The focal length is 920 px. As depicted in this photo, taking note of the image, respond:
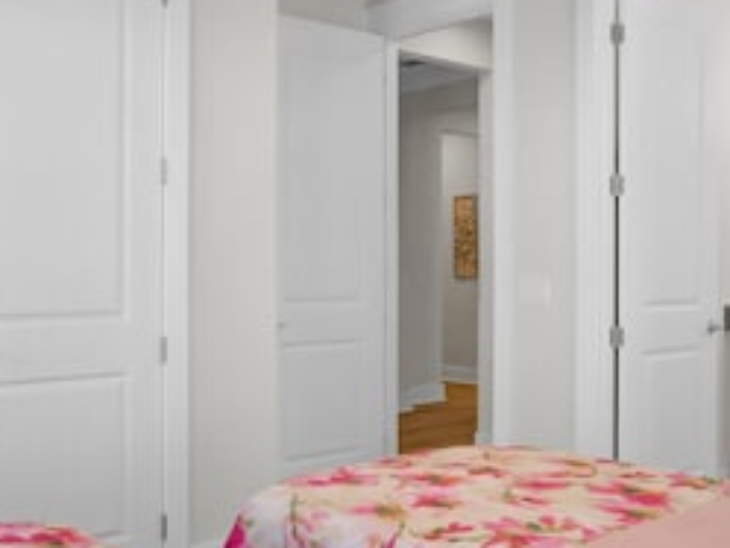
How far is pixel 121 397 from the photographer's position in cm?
331

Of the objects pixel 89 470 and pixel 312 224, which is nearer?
pixel 89 470

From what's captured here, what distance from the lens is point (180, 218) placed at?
3.42 metres

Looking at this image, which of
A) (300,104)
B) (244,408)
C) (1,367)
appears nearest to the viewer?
(1,367)

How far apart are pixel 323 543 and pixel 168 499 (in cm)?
154

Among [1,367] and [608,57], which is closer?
[1,367]

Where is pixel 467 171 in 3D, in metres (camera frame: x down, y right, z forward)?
(-0.98, 0.96, 8.67)

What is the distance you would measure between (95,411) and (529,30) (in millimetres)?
2479

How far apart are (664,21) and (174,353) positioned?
2553 mm

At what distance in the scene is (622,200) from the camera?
12.7 ft

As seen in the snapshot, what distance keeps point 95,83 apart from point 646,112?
7.50 ft

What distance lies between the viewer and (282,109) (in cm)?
440

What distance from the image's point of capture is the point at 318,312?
458cm

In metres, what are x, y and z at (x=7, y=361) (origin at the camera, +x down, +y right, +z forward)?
(0.29, -1.18, 3.03)

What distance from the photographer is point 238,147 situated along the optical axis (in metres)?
3.63

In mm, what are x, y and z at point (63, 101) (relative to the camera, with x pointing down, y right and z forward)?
(-596, -1038, 3134)

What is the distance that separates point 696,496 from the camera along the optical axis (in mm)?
2241

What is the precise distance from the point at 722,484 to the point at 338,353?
2518 mm

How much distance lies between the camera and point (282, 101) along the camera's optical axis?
4.40m

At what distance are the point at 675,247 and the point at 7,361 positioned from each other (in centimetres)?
277

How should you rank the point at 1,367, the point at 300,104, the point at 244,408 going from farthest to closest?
the point at 300,104 > the point at 244,408 > the point at 1,367

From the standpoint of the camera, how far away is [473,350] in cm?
880

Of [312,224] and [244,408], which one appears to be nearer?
[244,408]
